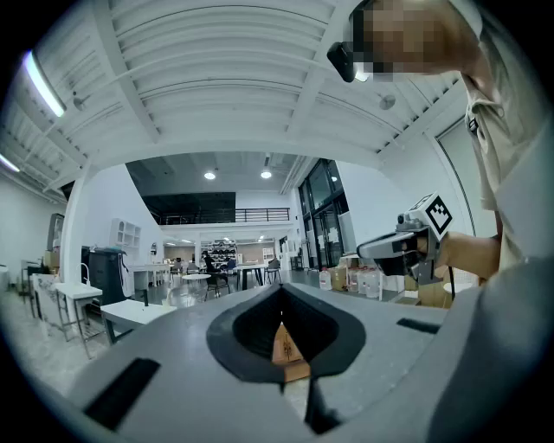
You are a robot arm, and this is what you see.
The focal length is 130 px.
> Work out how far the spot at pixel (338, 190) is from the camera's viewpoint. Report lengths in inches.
161.8 inches
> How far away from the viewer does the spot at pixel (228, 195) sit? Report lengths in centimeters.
835.8 centimeters
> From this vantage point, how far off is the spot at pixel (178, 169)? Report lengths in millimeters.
6460 millimeters
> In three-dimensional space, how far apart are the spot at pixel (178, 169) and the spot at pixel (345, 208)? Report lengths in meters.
8.967 meters
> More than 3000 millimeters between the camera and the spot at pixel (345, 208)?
yes
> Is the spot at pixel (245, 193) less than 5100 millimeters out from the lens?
no
